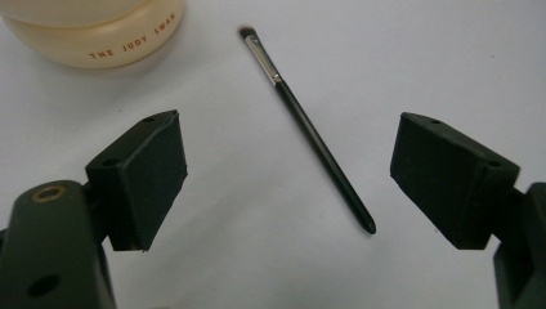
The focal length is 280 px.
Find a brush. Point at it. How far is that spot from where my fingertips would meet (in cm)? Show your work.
Where the fingertips would meet: pixel (285, 142), depth ≈ 10.8 cm
Brush: pixel (247, 31), depth ≈ 19.3 cm
Forward = object depth - fingertip depth = 19.3 - 10.8 = 8.5 cm
Right of the fingertips ≈ -2.2 cm
Down from the fingertips ≈ -8.1 cm
Straight-line distance = sqrt(forward^2 + right^2 + down^2) = sqrt(8.5^2 + (-2.2)^2 + (-8.1)^2) = 11.9 cm
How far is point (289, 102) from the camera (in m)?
0.17
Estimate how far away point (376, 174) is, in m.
0.16
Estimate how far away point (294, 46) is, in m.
0.19
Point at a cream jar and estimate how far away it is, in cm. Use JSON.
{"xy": [97, 34], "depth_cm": 14.4}
